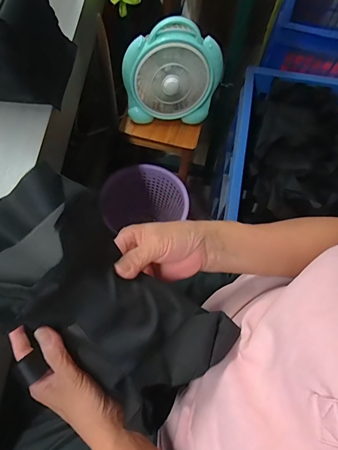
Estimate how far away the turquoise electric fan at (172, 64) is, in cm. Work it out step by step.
Opposite edges: (172, 16), (172, 120)
Real size ≈ 26.5 cm
Apparent size = 120 - 16 = 104 px
Focal length ≈ 330 px
Depth = focal length × real size / apparent size = 330 × 26.5 / 104 = 84.1 cm
